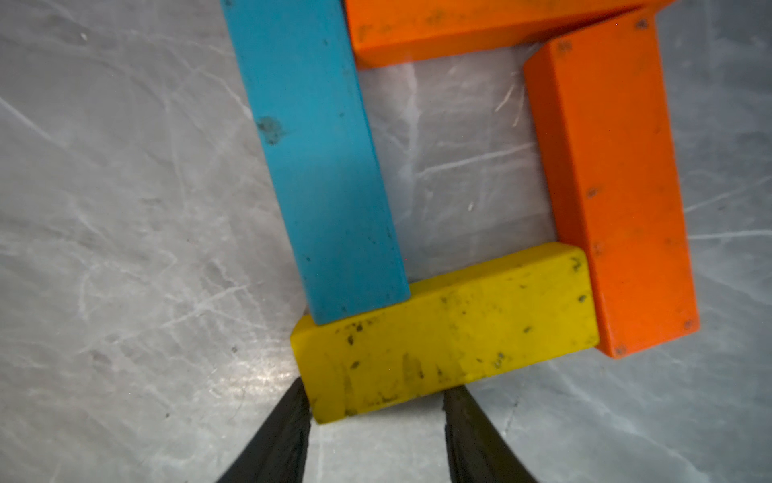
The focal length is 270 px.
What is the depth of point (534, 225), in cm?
9.3
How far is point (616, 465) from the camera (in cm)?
10.6
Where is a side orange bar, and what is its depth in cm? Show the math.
Pixel: (593, 76)
Edge pixels: (586, 27), (635, 351)
Apparent size = sqrt((635 - 586)^2 + (351 - 27)^2) = 328 px
True size ≈ 9.0 cm
Depth = focal length * true size / apparent size = 270 * 9.0 / 328 = 7.4 cm
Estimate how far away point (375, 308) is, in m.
0.079
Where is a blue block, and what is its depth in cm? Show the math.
Pixel: (288, 36)
Edge pixels: (267, 163), (370, 134)
Apparent size = sqrt((370 - 267)^2 + (163 - 134)^2) = 107 px
True size ≈ 2.9 cm
Depth = focal length * true size / apparent size = 270 * 2.9 / 107 = 7.3 cm
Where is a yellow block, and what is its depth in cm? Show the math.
Pixel: (505, 314)
Edge pixels: (300, 373), (591, 288)
Apparent size = sqrt((591 - 300)^2 + (373 - 288)^2) = 303 px
True size ≈ 9.1 cm
Depth = focal length * true size / apparent size = 270 * 9.1 / 303 = 8.1 cm
